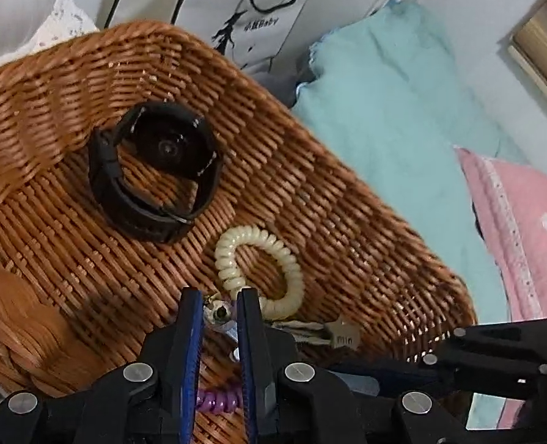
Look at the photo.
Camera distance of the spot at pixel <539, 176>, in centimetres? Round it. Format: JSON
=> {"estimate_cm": 63}
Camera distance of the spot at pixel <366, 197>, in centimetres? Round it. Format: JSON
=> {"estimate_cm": 21}
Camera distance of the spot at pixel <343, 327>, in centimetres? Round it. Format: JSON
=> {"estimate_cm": 21}
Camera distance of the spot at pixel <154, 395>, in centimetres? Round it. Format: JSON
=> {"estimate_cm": 7}
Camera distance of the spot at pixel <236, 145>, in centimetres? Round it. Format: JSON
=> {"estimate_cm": 22}
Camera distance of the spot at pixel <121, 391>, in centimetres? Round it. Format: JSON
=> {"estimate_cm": 7}
